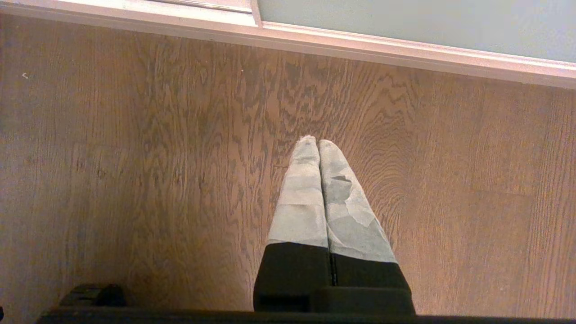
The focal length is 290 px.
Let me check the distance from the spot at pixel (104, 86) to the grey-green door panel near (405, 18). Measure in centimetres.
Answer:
~52.1cm.
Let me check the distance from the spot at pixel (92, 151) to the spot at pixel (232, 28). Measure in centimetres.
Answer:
~34.6cm.
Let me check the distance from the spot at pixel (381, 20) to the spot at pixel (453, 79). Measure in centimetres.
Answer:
~23.6cm.
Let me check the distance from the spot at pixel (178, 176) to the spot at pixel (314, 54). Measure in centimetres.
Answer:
~34.1cm.
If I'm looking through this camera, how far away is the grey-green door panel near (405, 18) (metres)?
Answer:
~0.388m.
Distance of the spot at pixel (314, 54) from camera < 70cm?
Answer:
Yes.
